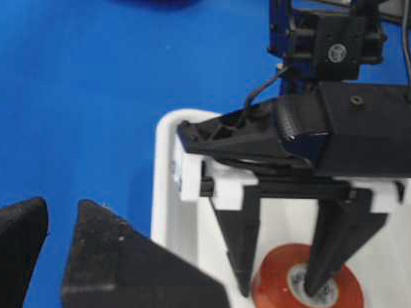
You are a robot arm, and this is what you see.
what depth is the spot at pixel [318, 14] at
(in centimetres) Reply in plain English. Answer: The depth is 34.0 centimeters.
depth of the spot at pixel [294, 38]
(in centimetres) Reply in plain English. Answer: Its depth is about 34.4 centimeters.
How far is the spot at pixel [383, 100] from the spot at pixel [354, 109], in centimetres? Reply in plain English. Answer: approx 1.7 centimeters
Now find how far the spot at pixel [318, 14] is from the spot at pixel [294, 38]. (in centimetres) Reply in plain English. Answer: ~1.7 centimeters
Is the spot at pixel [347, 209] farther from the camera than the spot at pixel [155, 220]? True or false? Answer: False.
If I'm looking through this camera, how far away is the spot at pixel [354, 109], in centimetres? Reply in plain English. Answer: It's 29.2 centimeters away.
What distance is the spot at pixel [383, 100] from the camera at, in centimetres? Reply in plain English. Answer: It's roughly 30.0 centimeters from the lens.
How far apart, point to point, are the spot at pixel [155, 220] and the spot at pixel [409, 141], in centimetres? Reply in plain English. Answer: approx 16.9 centimeters
